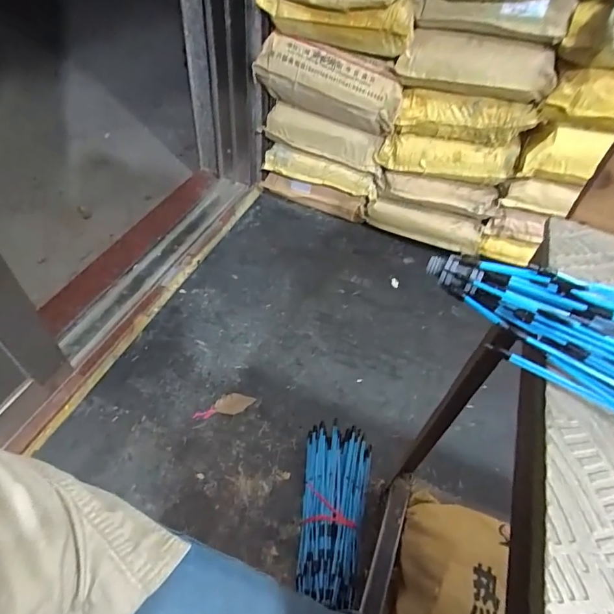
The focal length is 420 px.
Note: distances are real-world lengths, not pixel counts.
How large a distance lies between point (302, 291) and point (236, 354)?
0.981 feet

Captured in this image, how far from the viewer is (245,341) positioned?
3.894 ft

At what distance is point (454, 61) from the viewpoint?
1.199 metres

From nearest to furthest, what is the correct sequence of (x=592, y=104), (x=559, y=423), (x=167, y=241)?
(x=559, y=423), (x=592, y=104), (x=167, y=241)

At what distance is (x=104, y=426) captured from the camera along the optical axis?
3.230 ft

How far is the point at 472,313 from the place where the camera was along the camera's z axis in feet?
4.048

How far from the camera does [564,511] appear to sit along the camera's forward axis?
0.730 ft

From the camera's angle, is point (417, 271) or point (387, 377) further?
point (417, 271)

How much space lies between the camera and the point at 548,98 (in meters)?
1.082

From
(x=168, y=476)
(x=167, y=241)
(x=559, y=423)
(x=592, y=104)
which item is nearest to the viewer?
(x=559, y=423)

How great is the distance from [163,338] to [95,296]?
0.875 feet

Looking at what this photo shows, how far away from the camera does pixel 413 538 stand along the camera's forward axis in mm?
761

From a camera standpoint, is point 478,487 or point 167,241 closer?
point 478,487

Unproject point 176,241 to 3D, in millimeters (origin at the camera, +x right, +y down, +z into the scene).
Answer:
(-436, -219, 1384)

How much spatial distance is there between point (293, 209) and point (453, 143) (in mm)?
594

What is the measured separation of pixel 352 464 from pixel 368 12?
3.769 feet

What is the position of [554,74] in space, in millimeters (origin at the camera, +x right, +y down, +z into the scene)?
(639, -601, 1072)

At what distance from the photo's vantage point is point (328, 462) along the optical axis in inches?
34.42

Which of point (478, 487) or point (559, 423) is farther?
point (478, 487)

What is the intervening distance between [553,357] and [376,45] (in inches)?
46.59

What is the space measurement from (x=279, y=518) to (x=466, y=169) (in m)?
1.118

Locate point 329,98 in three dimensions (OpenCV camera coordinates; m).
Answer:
(0.067, -0.629, 1.252)

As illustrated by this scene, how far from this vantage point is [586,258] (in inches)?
14.33
